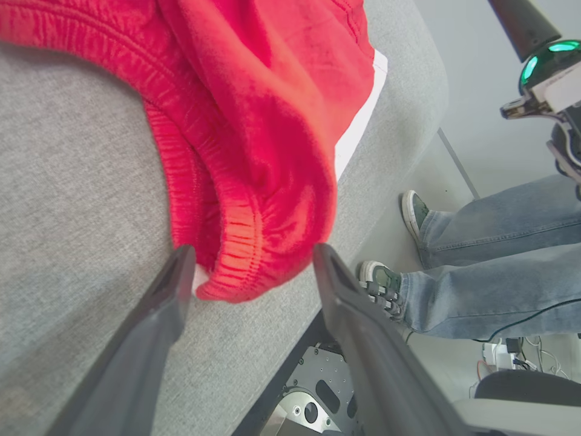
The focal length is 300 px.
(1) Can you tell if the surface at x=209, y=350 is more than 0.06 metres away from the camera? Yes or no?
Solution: Yes.
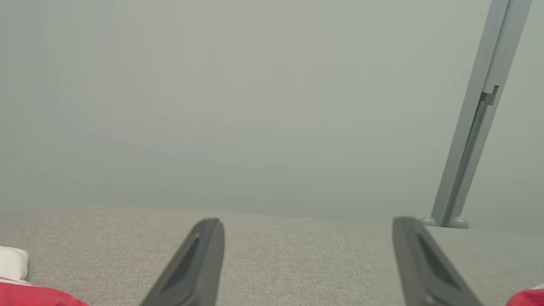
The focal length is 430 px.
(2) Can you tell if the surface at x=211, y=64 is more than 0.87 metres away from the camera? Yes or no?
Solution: No.
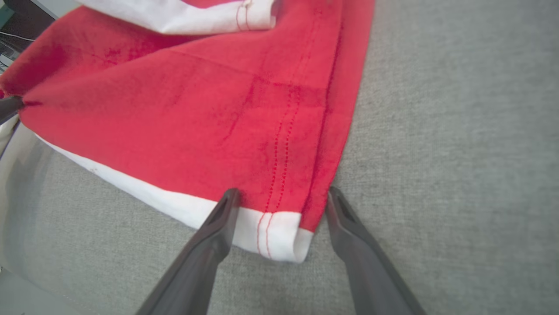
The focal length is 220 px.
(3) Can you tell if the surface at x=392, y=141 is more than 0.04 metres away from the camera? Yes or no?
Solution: Yes.
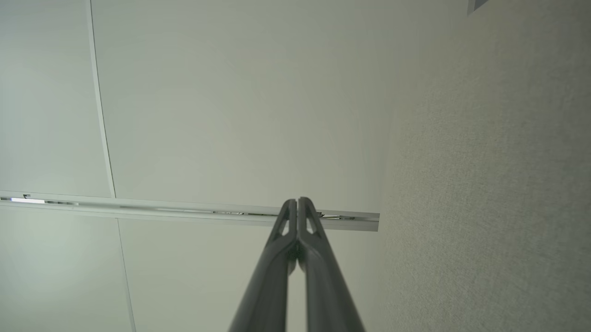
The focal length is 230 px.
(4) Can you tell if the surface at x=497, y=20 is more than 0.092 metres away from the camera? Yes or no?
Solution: Yes.
